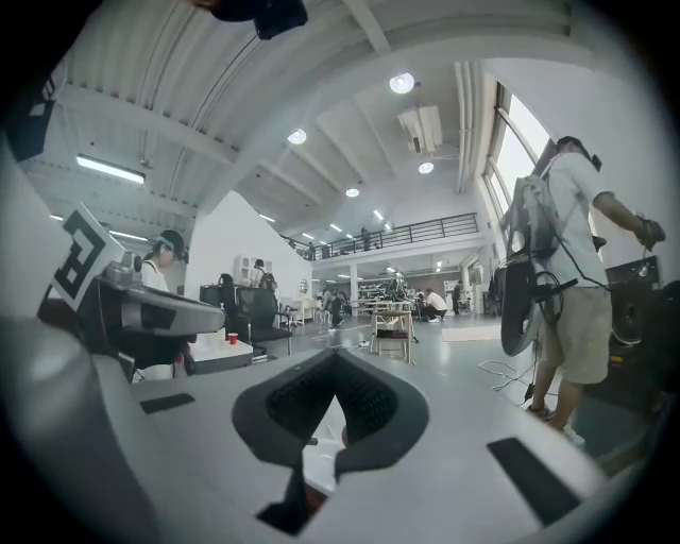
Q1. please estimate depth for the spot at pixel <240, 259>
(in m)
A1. 3.53 m, roughly.

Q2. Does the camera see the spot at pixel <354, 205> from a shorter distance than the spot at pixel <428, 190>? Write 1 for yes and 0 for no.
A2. 0

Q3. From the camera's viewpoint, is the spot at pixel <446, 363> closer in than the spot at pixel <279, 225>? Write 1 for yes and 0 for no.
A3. 1

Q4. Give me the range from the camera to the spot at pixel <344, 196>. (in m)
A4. The camera is 7.06 m from the spot at pixel <344, 196>.

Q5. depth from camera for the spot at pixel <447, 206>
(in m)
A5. It's 5.24 m away.

